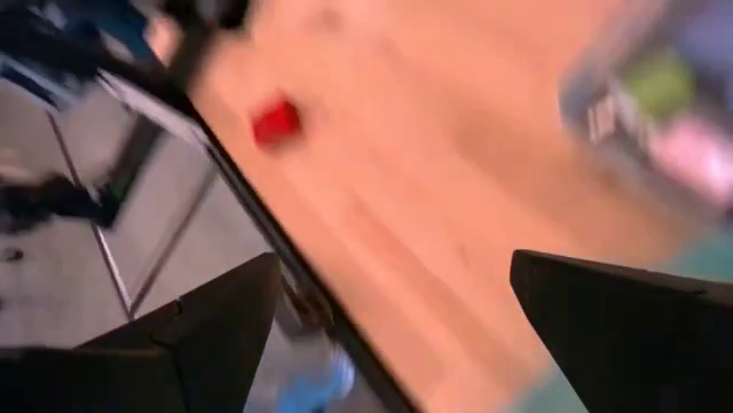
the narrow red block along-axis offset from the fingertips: 335 millimeters
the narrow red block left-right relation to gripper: left
